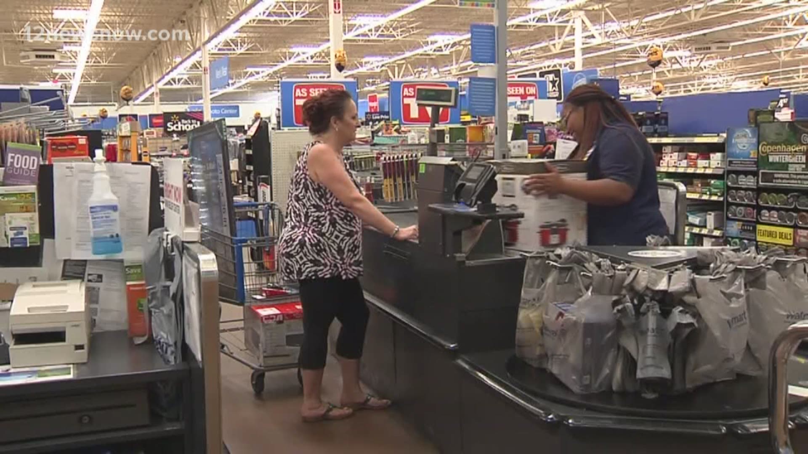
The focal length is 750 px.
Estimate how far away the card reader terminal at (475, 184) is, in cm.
278.9
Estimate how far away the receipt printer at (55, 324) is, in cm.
211.5
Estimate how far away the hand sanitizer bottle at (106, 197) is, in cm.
235.2
